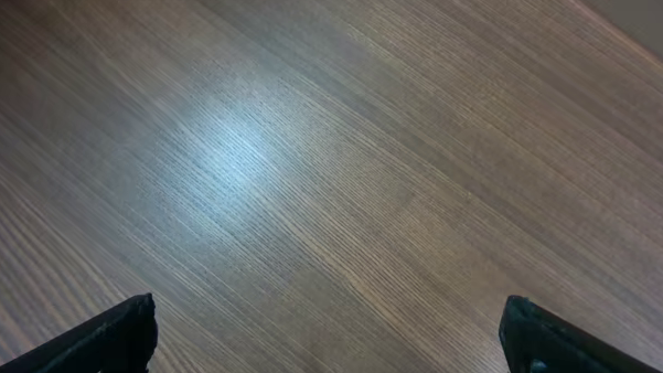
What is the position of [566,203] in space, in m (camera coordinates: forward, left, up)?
(0.324, -0.214, -0.016)

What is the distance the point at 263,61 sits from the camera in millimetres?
339

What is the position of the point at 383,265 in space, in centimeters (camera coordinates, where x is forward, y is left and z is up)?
(30.2, -4.4, -6.7)

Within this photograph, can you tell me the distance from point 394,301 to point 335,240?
70 millimetres

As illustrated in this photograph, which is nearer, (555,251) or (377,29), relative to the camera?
(555,251)

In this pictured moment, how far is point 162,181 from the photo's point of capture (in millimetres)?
307

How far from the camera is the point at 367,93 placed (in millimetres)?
338

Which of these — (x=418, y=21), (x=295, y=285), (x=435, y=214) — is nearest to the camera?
(x=295, y=285)

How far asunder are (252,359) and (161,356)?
0.230ft

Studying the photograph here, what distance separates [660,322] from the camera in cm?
30.5

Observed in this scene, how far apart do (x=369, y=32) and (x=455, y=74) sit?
0.09 meters

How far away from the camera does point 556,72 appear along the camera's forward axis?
1.167ft

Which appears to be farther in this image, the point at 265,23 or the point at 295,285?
the point at 265,23

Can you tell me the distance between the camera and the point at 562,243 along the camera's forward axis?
31.6cm

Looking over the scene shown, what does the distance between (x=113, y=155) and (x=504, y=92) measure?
1.202 feet

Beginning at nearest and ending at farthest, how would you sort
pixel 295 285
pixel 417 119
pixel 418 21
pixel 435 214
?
pixel 295 285 < pixel 435 214 < pixel 417 119 < pixel 418 21

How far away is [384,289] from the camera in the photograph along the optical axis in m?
0.30

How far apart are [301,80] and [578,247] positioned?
0.29 m

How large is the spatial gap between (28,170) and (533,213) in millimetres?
443

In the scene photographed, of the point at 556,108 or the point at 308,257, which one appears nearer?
the point at 308,257

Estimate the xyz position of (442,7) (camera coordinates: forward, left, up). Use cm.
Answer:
(36.5, -11.4, 18.4)

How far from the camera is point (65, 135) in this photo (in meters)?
0.31

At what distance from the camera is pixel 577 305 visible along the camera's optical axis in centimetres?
30.4
